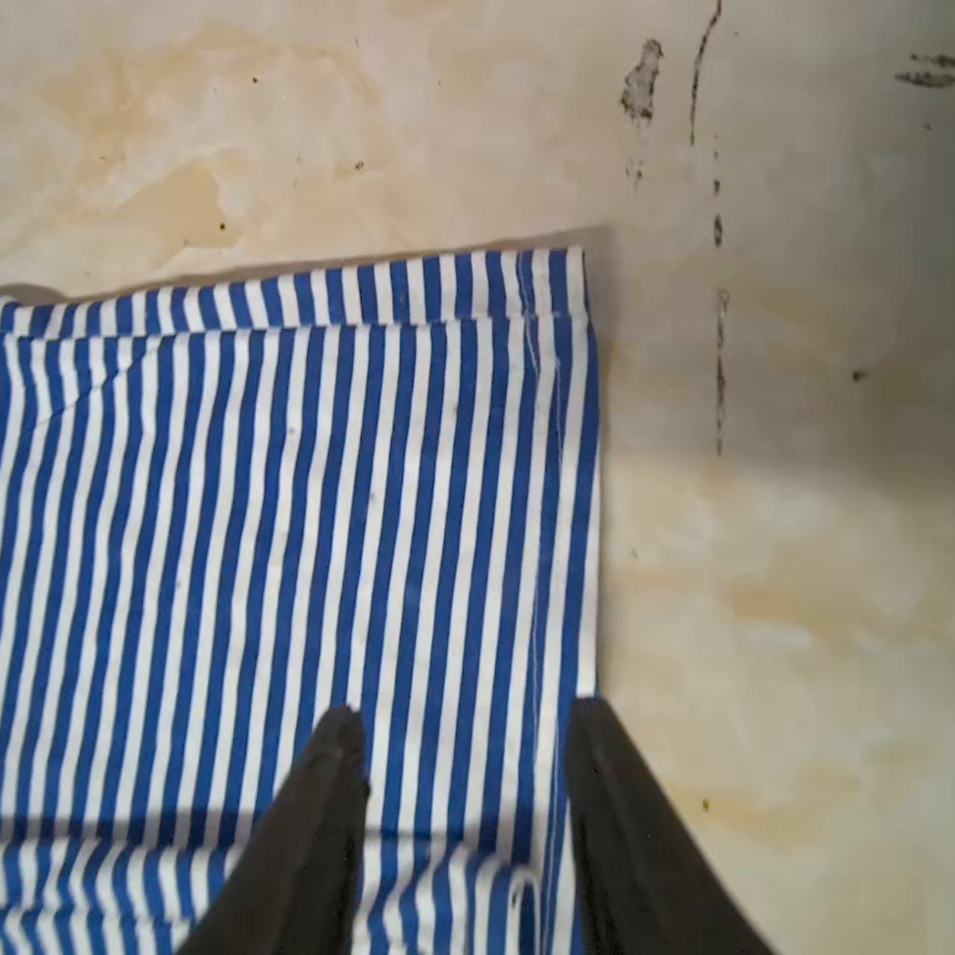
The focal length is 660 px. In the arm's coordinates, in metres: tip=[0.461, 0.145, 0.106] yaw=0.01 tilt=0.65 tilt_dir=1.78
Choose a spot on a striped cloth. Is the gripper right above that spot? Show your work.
Striped cloth: pixel (122, 519)
Going straight down, the gripper lands at: (504, 645)
Offset right in the image ≈ -0.119 m
Offset up in the image ≈ 0.031 m
Image right, in the arm's axes = (cos(yaw), sin(yaw)) = (cos(0.01), sin(0.01)) = (1.000, 0.010)
Image up, in the arm's axes = (-sin(yaw), cos(yaw)) = (-0.010, 1.000)
Move = offset right * image right + offset up * image up = -0.119 * (1.000, 0.010) + 0.031 * (-0.010, 1.000) = (-0.119, 0.030) m
New position = tip + move = (0.461, 0.145) + (-0.119, 0.030) = (0.342, 0.175) m
Distance to move = sqrt((-0.119)^2 + 0.030^2) = 0.123 m
Lined up (within 0.02 m)? 0.123 >= 0.02, so no
